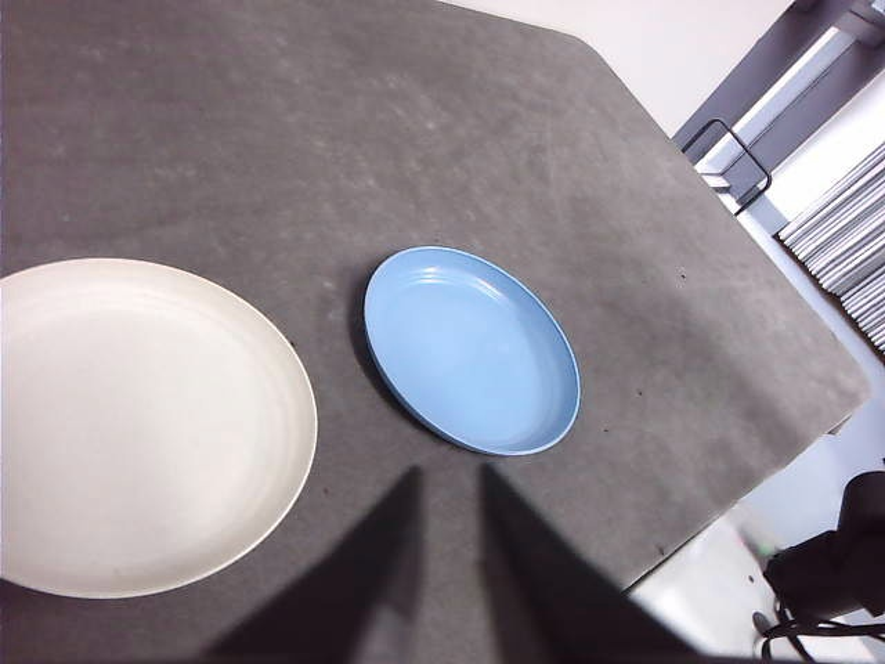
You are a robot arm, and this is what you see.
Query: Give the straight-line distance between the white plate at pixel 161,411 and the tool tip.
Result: approx. 29.9 centimetres
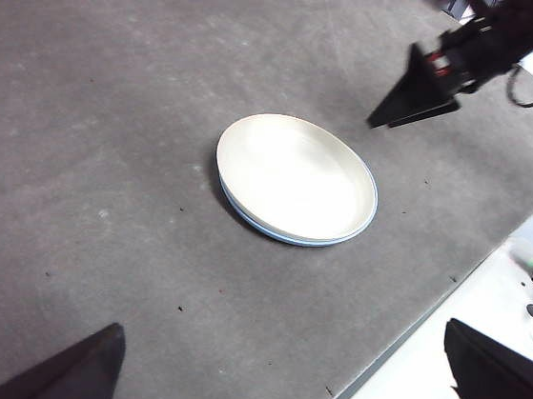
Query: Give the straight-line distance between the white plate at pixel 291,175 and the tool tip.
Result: approx. 43.2 centimetres
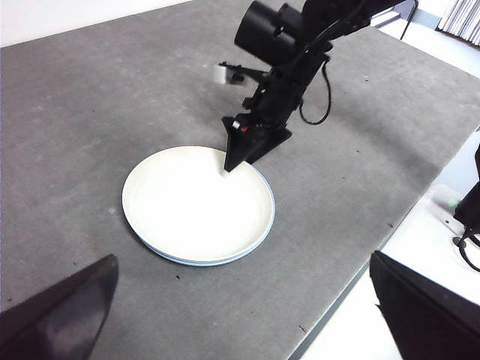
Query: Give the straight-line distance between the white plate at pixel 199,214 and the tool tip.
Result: approx. 35.2 centimetres
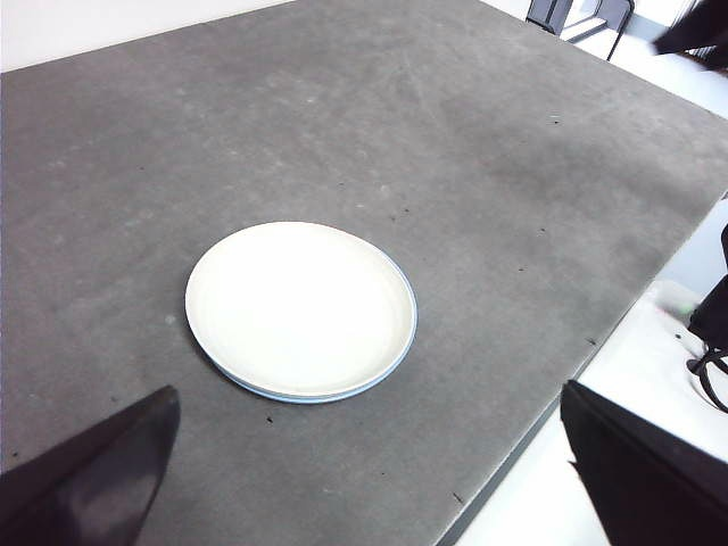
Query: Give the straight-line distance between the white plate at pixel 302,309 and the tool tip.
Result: approx. 37.2 centimetres
